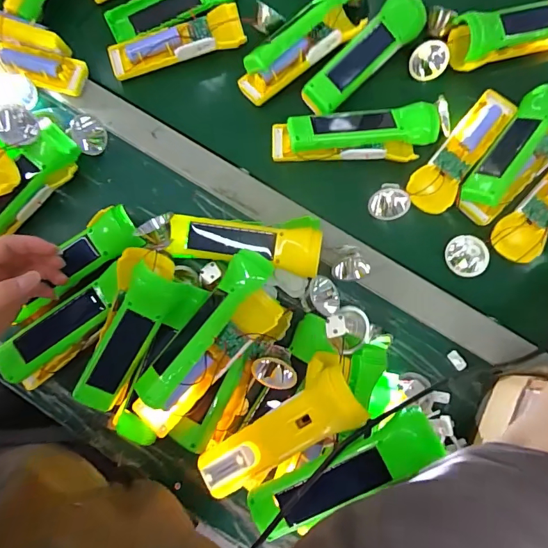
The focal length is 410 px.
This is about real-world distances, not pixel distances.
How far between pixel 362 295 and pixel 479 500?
0.261 m

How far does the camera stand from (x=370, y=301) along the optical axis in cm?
45.8

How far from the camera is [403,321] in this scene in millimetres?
454

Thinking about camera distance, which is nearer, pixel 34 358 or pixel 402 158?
pixel 34 358

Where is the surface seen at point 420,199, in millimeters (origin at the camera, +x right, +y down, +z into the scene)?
(166, -84, 469)

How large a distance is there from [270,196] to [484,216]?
0.241m

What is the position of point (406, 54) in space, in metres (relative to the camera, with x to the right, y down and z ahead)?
(0.159, -0.263, 0.495)

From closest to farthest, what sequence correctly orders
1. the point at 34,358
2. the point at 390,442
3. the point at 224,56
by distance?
the point at 390,442 → the point at 34,358 → the point at 224,56

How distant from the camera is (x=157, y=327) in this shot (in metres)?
0.389

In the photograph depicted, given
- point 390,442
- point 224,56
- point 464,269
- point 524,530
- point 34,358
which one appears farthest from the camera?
point 224,56

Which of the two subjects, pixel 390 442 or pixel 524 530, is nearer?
pixel 524 530

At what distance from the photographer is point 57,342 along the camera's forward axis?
0.409 metres

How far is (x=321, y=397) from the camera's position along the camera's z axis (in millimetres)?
345

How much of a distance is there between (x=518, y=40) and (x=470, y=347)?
35.9 centimetres

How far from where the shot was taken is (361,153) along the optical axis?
0.461m

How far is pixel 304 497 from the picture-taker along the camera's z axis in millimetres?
329

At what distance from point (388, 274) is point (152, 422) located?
287mm

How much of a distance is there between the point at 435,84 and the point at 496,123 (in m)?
0.090

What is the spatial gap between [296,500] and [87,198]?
38.6 centimetres

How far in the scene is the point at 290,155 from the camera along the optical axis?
1.553 feet

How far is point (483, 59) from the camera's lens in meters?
0.484

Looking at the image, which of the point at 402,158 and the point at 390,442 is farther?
the point at 402,158

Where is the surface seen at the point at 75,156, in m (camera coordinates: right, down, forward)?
(-0.216, -0.128, 0.450)
